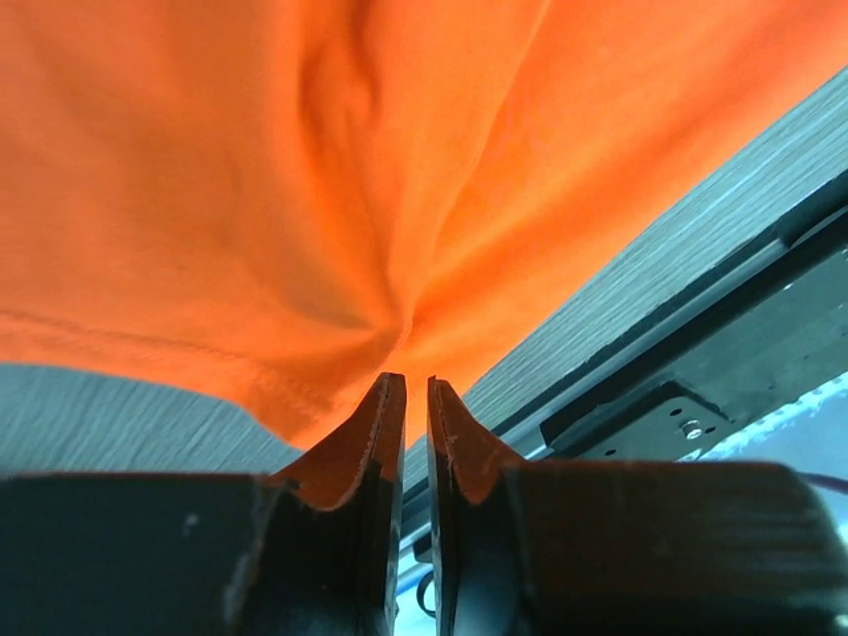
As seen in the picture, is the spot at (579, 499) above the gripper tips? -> No.
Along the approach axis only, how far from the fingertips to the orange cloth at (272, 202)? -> The orange cloth at (272, 202) is 1.0 inches ahead.
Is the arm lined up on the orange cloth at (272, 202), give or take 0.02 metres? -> no
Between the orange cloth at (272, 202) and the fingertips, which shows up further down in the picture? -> The fingertips are further down in the picture.
